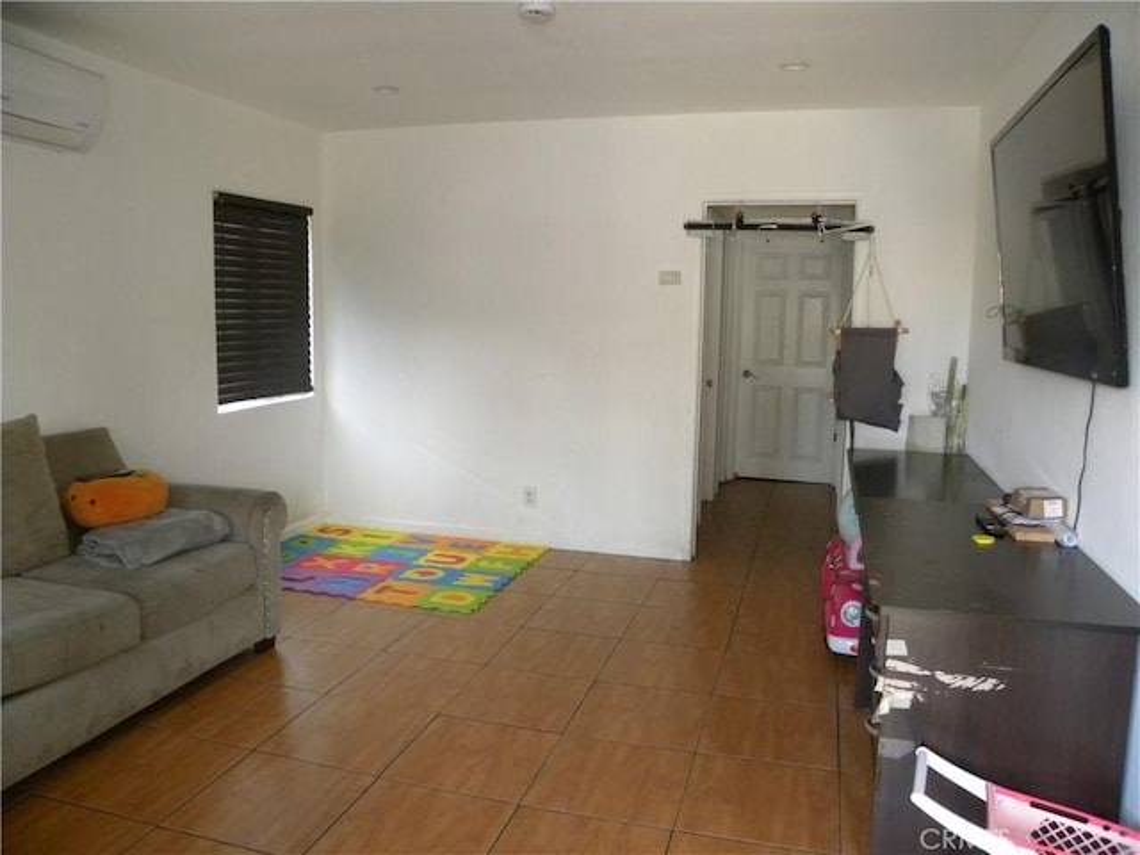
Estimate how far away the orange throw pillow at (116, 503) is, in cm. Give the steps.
Edges: (63, 507), (169, 489)
Actual span ≈ 40.6 cm
Apparent span = √((169 − 63)² + (507 − 489)²) = 108 px
Focal length ≈ 870 px
Distance from the camera = focal length × actual span ÷ apparent span = 870 × 40.6 ÷ 108 = 327.1 cm
